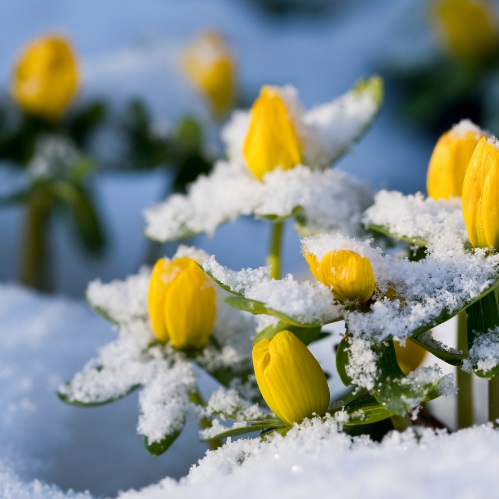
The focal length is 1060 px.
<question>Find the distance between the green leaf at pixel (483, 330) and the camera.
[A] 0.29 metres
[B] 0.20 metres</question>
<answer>B</answer>
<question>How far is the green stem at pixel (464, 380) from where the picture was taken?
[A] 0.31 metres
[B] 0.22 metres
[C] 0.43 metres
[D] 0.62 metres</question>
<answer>B</answer>
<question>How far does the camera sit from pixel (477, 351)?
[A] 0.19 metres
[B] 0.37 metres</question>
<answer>A</answer>
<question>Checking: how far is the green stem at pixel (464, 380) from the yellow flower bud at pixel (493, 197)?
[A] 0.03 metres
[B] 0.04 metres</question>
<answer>B</answer>
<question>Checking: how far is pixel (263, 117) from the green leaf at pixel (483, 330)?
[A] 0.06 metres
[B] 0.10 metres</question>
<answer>A</answer>
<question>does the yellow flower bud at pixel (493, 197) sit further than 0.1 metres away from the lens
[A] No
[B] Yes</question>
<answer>B</answer>
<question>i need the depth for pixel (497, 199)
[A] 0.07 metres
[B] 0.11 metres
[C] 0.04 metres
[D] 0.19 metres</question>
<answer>D</answer>
